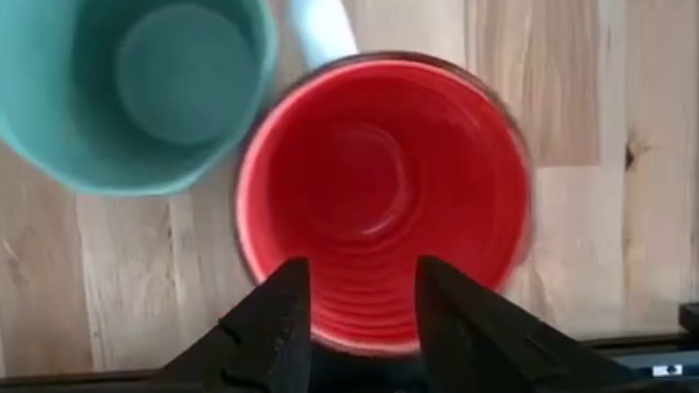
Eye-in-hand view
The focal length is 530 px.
[request] When the white handle @ 319,22 is spotted before the teal mug @ 119,25 during a straight side-to-side glance across the photo, toward which side, left or right, is the glance moving?
[reply] Left
[request] After an up-down flip of the picture, where would the white handle @ 319,22 sit relative to the teal mug @ 119,25: right or left?
[reply] Right
